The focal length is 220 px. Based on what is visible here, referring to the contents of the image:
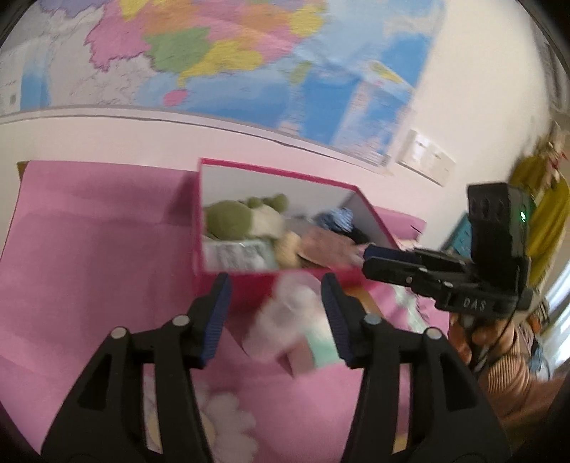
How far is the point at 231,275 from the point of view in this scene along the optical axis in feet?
0.551

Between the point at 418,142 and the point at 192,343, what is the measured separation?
0.528m

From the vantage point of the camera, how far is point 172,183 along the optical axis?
1.023ft

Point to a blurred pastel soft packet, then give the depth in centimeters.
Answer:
(292, 331), 16.4 centimeters

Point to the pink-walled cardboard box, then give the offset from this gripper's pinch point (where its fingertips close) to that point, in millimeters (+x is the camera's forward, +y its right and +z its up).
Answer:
(285,175), offset (194, 13, 107)

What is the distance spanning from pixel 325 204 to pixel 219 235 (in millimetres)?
206

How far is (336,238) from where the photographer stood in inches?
11.70

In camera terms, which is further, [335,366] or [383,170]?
[383,170]

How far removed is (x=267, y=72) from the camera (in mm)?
258

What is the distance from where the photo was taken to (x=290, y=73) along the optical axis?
26.5cm

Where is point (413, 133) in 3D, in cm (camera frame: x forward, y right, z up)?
(37.6, 29.5, 19.5)

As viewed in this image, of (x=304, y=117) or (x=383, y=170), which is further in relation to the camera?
(x=383, y=170)

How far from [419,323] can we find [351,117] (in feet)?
1.281

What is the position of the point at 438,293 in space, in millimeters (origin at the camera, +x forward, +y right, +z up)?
(108, 105, -46)

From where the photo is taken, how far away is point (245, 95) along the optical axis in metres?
0.276

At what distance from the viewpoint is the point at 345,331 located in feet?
0.239

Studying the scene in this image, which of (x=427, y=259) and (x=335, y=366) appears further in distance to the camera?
(x=335, y=366)

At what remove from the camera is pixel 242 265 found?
23.3cm

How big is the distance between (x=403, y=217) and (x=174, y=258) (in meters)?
0.552
